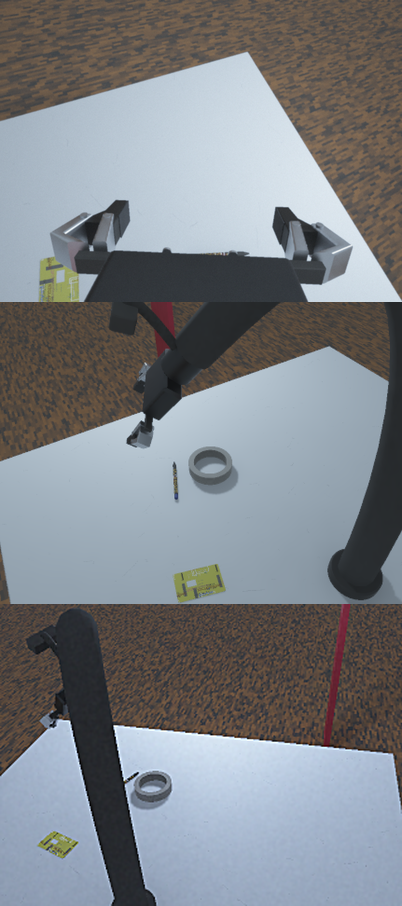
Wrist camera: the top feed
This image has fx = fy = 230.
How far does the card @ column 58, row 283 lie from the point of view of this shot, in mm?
349 millimeters or so.
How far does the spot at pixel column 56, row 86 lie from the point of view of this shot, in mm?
1265 millimeters or so.
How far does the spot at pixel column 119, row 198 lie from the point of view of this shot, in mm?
405 millimeters or so.
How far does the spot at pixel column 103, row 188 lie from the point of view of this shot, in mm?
407 millimeters or so.
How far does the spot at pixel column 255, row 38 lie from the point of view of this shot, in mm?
1630 millimeters or so.
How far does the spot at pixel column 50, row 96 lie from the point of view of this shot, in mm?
1239 millimeters or so.
